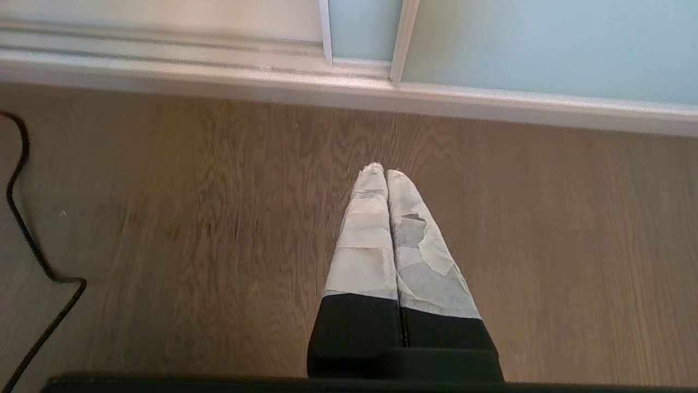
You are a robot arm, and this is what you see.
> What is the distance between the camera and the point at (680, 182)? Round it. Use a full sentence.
From the look of it, the point at (680, 182) is 71 cm from the camera.
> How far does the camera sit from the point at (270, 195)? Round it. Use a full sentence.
The point at (270, 195) lies at roughly 68 cm from the camera.
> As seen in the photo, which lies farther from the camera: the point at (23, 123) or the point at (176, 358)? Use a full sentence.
Between the point at (23, 123) and the point at (176, 358), the one lying at greater depth is the point at (23, 123).
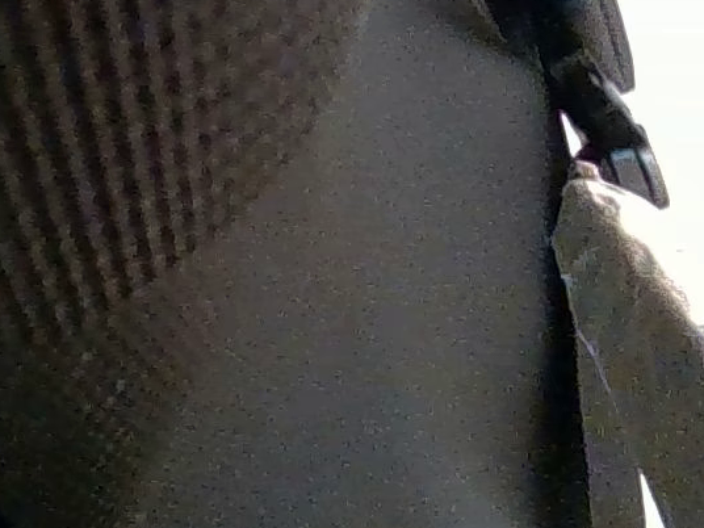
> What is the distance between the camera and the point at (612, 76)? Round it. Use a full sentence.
From the look of it, the point at (612, 76) is 26 cm from the camera.
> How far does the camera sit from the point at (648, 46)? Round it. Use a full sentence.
The point at (648, 46) lies at roughly 70 cm from the camera.
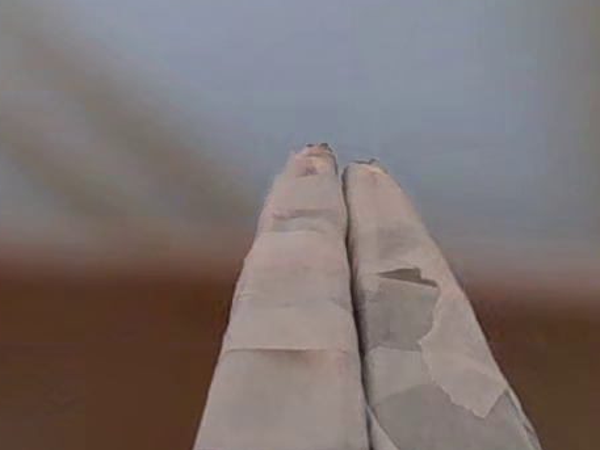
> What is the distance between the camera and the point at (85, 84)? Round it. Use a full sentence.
From the look of it, the point at (85, 84) is 55 cm from the camera.
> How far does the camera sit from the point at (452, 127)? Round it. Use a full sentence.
The point at (452, 127) lies at roughly 54 cm from the camera.
